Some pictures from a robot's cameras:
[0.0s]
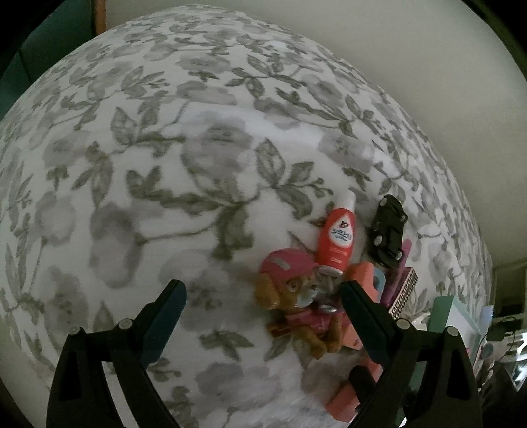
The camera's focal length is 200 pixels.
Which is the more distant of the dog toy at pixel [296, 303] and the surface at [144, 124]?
The surface at [144, 124]
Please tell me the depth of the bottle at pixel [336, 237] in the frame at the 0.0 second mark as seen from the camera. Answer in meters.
Around 0.145 m
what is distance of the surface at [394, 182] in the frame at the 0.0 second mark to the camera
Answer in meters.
Around 0.198 m
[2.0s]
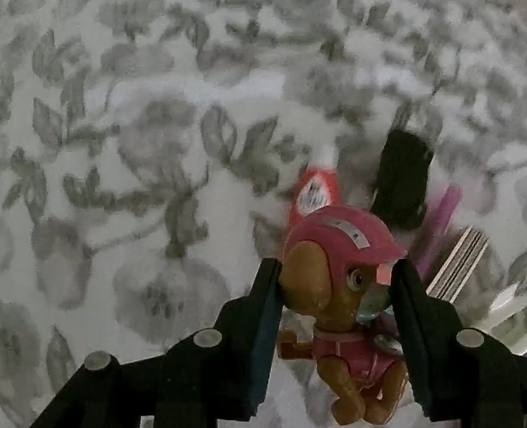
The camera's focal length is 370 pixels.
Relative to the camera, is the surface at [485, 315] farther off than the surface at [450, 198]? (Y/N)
N
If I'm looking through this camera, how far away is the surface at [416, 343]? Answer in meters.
Around 0.080 m
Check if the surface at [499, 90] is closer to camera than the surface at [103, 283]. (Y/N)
N
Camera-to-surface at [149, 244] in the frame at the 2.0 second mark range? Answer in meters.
Around 0.226 m
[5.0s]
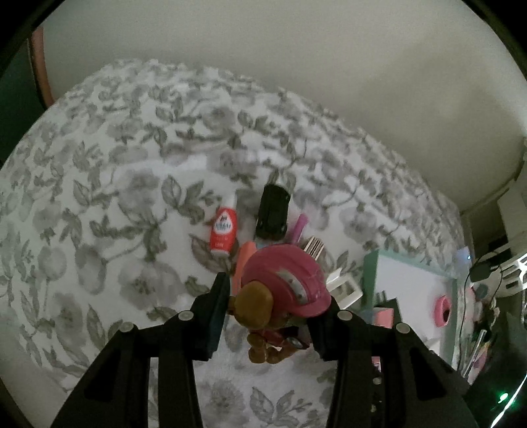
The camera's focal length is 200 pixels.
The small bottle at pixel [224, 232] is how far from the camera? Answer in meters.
Around 0.209 m
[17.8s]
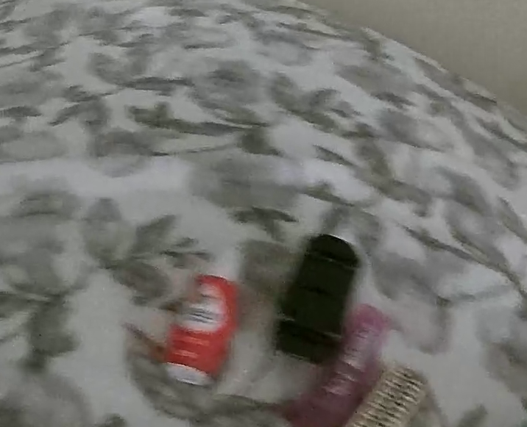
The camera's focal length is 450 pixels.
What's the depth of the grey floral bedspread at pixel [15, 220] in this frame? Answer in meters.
Around 0.249 m
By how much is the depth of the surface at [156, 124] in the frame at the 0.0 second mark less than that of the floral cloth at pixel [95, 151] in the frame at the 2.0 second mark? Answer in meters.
0.099 m
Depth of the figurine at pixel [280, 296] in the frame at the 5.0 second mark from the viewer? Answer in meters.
Around 0.087 m
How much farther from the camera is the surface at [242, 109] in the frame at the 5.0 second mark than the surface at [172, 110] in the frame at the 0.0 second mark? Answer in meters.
0.173 m
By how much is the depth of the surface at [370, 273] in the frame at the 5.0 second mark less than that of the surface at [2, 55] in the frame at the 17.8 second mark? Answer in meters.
0.122 m
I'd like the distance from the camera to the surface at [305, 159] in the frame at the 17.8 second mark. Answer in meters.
Around 0.298 m
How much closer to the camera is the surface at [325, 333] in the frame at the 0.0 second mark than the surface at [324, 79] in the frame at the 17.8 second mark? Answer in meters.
0.267 m
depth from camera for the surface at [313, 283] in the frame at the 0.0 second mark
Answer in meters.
Around 0.115 m
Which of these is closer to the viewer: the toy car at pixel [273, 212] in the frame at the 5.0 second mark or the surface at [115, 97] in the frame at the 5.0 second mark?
The toy car at pixel [273, 212] in the frame at the 5.0 second mark
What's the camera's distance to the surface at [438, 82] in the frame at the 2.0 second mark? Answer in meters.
Around 0.267 m
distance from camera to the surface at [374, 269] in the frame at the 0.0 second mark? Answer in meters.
Around 0.146 m
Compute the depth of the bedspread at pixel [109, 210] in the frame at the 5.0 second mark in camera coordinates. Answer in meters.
Around 0.198 m
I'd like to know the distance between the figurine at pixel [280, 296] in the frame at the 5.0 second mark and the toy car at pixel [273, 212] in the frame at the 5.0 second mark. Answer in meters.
Around 0.147 m
